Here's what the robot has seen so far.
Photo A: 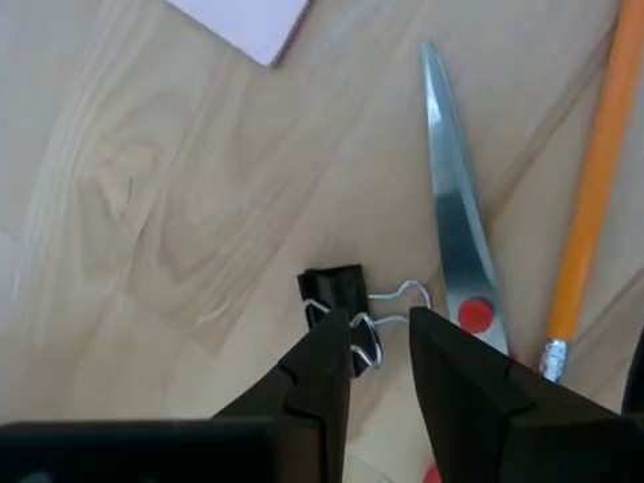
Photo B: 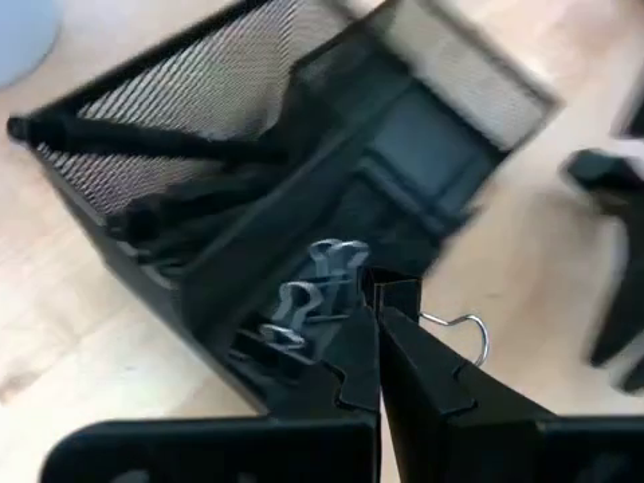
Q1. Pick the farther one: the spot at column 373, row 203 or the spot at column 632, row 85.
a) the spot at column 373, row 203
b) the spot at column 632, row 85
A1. b)

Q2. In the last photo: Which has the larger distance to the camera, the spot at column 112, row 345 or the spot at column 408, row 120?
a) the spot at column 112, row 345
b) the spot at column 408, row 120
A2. b)

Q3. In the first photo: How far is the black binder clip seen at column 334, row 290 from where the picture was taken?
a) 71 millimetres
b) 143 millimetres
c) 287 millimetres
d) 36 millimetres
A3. b)

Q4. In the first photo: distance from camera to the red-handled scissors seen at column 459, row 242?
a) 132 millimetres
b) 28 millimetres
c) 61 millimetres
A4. a)

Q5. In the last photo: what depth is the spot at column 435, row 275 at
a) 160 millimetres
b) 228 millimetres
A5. b)

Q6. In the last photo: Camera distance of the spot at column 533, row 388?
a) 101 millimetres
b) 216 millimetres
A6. b)

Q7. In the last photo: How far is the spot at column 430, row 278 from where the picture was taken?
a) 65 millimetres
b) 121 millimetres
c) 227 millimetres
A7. c)

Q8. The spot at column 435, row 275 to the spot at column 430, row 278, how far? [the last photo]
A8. 4 millimetres.

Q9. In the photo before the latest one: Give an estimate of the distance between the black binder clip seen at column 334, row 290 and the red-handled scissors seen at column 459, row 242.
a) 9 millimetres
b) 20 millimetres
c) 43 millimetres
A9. c)

